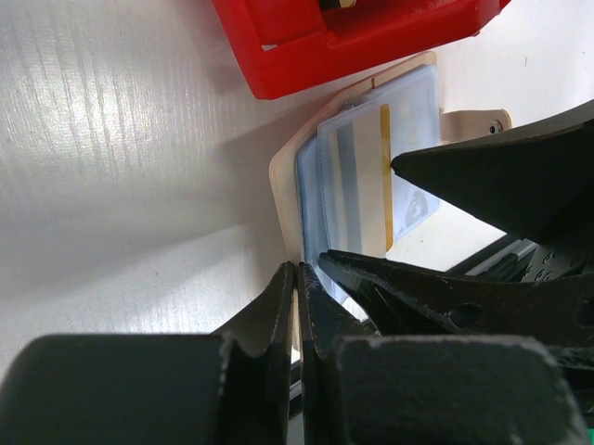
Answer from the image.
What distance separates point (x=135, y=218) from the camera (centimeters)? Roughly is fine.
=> Around 13 cm.
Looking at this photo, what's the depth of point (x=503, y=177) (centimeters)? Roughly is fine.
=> Around 16 cm.
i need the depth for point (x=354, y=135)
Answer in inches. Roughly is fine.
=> Around 7 in.
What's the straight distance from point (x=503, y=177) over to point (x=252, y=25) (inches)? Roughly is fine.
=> Around 5 in.
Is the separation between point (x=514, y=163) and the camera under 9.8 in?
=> Yes.
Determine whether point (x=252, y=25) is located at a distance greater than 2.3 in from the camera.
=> Yes.
